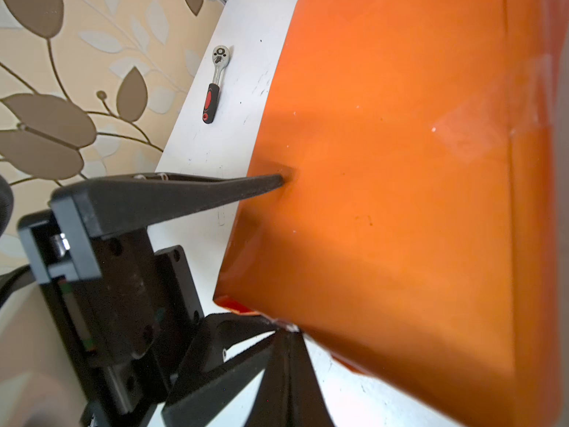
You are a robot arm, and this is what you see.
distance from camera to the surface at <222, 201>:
11.0 cm
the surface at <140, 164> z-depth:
60.4 cm
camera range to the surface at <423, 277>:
7.3 cm
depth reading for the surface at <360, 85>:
11.1 cm
